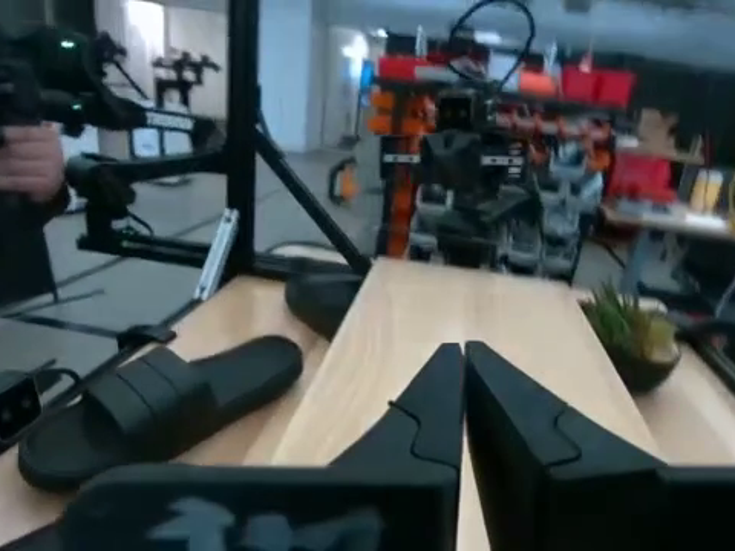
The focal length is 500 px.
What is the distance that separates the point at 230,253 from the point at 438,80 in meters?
1.912

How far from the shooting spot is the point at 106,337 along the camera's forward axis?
2174 millimetres

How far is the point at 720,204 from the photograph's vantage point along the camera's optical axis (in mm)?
2256

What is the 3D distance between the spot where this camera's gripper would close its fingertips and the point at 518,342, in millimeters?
272

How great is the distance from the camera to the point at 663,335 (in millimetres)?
562

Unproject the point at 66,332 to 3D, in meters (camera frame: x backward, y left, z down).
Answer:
(-2.193, 1.255, 0.242)

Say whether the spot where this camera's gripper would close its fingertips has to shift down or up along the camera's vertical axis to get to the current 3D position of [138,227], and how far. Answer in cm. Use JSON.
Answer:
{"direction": "up", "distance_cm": 10.3}

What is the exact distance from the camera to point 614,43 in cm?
371.9

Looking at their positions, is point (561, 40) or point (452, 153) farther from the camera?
point (561, 40)

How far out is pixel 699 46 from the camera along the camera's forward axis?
3534 millimetres

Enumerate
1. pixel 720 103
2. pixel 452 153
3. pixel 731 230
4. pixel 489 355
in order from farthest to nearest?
pixel 720 103 → pixel 731 230 → pixel 452 153 → pixel 489 355

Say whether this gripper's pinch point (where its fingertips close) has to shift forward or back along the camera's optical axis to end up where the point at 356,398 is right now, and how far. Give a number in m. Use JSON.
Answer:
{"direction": "forward", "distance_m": 0.171}

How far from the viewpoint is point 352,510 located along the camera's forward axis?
3.5 centimetres

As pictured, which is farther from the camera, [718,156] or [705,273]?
[718,156]

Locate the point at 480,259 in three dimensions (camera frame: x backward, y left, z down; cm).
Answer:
(-73.9, -17.1, -2.4)

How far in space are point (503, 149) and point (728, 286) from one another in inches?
96.73

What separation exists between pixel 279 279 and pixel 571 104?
180.2cm

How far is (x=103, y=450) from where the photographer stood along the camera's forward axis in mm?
403

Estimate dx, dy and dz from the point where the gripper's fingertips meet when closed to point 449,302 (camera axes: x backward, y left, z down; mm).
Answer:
(-314, -50, 4)

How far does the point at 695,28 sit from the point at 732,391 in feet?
13.309

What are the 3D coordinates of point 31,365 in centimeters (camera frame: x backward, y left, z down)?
(-194.5, 123.8, 33.2)

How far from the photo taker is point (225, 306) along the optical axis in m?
0.719

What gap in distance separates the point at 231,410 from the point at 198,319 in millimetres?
242

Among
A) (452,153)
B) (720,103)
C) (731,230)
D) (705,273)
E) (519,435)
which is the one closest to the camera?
(519,435)

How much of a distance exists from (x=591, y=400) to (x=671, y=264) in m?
2.908

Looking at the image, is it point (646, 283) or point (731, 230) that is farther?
point (646, 283)

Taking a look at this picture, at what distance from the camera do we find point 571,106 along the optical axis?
6.860 feet
